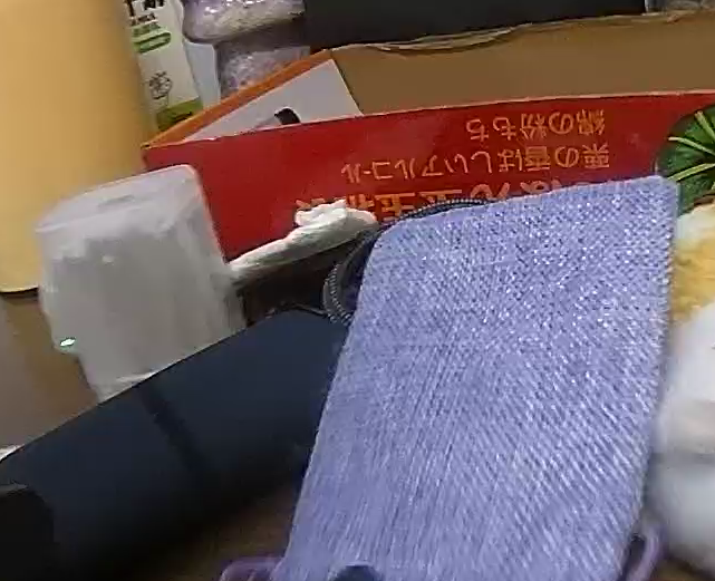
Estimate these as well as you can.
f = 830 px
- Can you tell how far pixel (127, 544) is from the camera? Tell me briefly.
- About 22.6 cm.
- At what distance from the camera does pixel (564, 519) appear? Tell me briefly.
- Roughly 16.9 cm from the viewpoint.
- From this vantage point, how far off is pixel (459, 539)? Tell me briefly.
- Maybe 17.9 cm.
